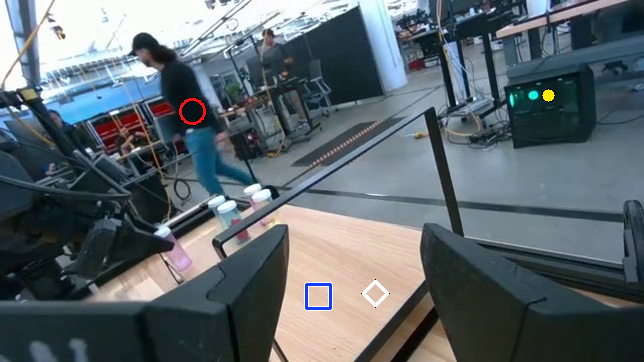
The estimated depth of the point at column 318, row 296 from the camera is one foot.
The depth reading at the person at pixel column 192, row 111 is eight feet.
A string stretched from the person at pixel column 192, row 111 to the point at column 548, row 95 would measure eight feet.
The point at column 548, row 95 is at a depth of seven feet.
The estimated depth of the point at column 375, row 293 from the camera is one foot.
